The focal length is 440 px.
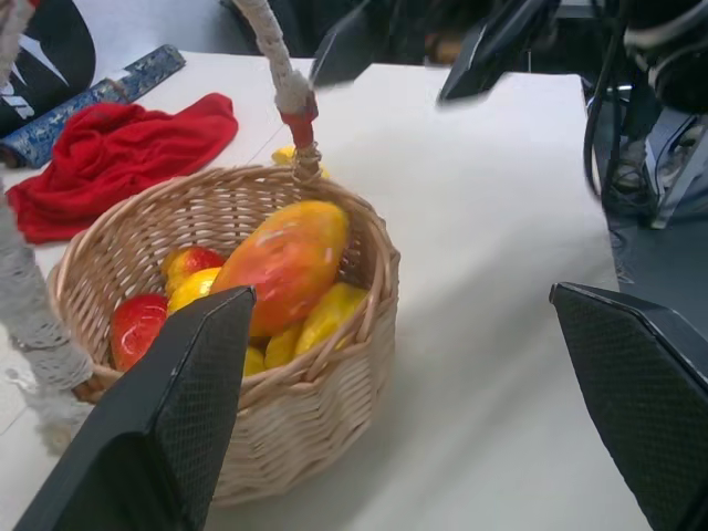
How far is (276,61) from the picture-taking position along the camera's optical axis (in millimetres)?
227

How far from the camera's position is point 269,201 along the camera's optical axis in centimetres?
32.7

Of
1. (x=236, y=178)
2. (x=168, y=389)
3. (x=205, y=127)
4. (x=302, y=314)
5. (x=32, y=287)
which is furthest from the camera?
(x=205, y=127)

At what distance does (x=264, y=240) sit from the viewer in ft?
0.828

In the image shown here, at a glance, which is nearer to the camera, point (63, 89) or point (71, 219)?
point (71, 219)

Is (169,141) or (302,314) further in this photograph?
(169,141)

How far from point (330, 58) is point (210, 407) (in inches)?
6.91

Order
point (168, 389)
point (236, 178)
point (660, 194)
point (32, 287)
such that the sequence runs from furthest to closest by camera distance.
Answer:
point (660, 194) → point (236, 178) → point (32, 287) → point (168, 389)

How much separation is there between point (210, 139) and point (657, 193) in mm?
1452

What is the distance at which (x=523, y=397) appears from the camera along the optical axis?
29.5 cm

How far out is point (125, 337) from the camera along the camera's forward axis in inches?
11.08

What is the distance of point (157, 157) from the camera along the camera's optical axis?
0.540 metres

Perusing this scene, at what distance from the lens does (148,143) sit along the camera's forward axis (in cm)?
55.6

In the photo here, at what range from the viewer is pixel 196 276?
29.1 centimetres

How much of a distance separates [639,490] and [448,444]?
0.711ft

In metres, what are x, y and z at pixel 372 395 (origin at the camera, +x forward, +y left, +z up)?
(0.265, -0.016, -0.077)

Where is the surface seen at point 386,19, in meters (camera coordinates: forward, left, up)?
(0.209, -0.020, 0.120)

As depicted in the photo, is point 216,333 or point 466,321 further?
point 466,321

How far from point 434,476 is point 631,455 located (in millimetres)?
208

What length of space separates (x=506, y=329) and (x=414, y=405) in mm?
99

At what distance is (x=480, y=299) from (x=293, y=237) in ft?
0.593

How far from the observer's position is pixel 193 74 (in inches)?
33.00

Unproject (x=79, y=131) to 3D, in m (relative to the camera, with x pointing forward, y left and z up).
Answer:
(0.519, 0.316, 0.164)
